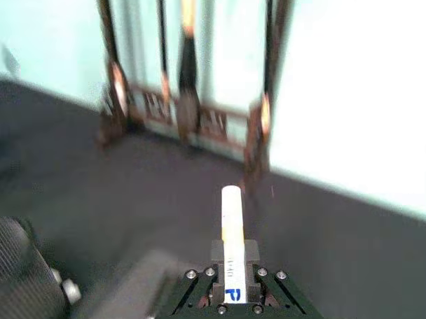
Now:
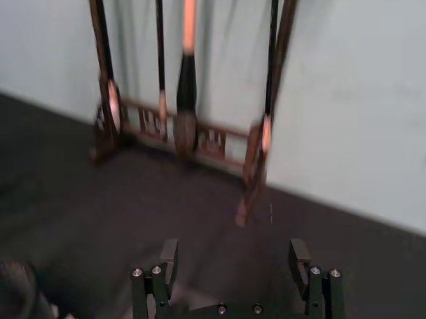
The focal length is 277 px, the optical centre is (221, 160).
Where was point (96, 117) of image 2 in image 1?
[104, 103]
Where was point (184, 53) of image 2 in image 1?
[184, 32]
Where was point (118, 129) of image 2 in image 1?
[125, 113]
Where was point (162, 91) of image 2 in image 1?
[164, 72]
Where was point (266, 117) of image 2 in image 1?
[264, 95]
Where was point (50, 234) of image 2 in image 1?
[56, 209]
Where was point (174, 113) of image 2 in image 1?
[177, 95]
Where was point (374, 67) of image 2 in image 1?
[375, 43]
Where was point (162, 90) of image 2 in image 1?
[164, 71]
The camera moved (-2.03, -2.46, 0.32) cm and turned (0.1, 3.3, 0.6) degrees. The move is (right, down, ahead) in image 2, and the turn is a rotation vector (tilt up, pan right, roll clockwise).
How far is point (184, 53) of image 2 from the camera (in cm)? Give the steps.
Same point in image 1: (184, 32)
Lens distortion: small
Corrected for the turn = (184, 32) rotated by (-0.1, -3.3, -0.6) degrees = (166, 32)
Parallax in y = 32 - 53 = -21 px
Pixels from centre = 32 - 160 = -128 px
Depth = (focal length * move down - pixels from centre * move ahead) / parallax = (277 * (-2.46) - (-128) * 0.32) / (-21) = (-681.42 - (-40.96)) / (-21) = -640.46 / (-21) = 30.5 cm
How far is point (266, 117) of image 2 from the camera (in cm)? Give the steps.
Same point in image 1: (264, 95)
Lens distortion: small
Corrected for the turn = (264, 95) rotated by (-0.1, -3.3, -0.6) degrees = (247, 96)
Parallax in y = 96 - 117 = -21 px
Pixels from centre = 96 - 160 = -64 px
Depth = (focal length * move down - pixels from centre * move ahead) / parallax = (277 * (-2.46) - (-64) * 0.32) / (-21) = (-681.42 - (-20.48)) / (-21) = -660.94 / (-21) = 31.5 cm
